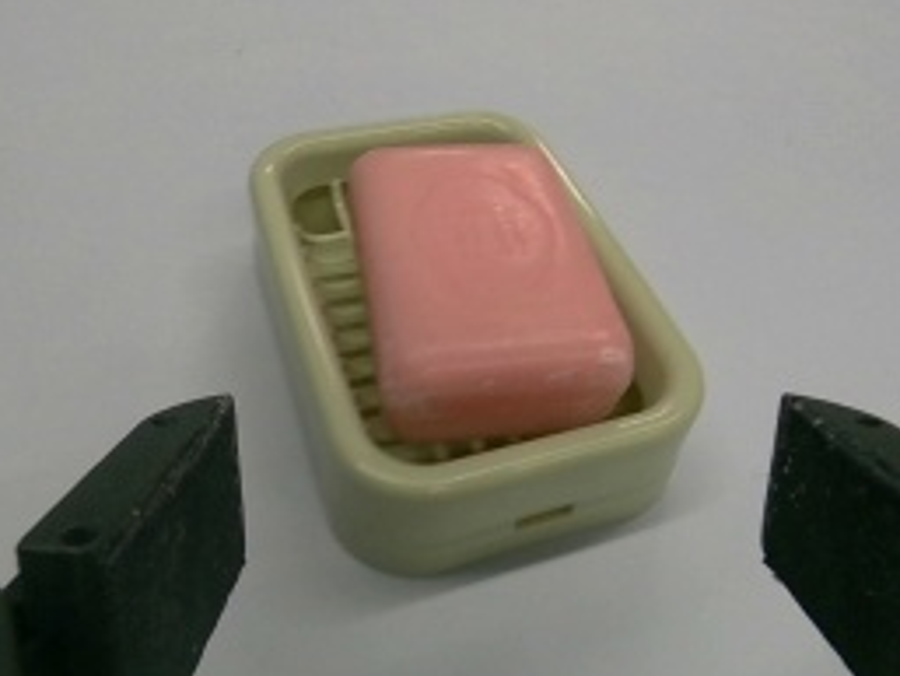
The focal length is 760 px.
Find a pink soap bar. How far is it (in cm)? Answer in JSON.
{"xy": [502, 355], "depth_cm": 15.3}
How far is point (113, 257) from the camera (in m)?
0.225
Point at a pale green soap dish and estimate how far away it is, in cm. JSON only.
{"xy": [435, 506], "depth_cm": 14.9}
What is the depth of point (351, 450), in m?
0.151
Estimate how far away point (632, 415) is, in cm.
17.3
